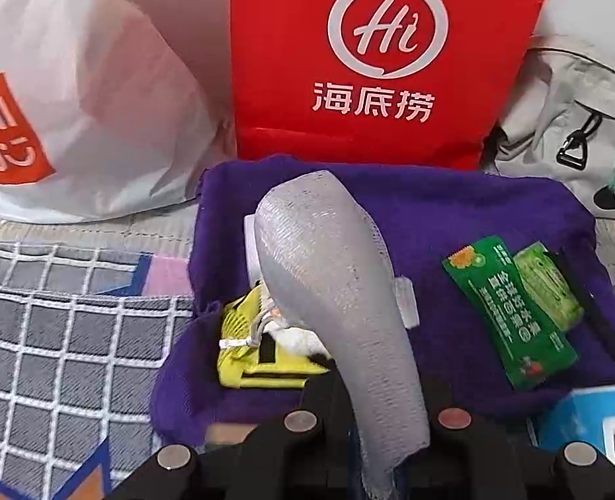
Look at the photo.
**Not the pixel distance, the real one: how far is the surface at column 311, row 122 from the surface at column 500, row 308?**
21.1 centimeters

**Not the pixel distance, the real one: how far is the surface at column 195, row 464 from the surface at column 126, row 107?**
23.7 centimeters

**Not the pixel distance, the real one: how far is the surface at column 178, row 139 from the surface at column 252, row 122?**
6.4 centimeters

**Depth check: which is nearer the camera, the surface at column 126, row 107 or the surface at column 311, row 122?**
The surface at column 126, row 107

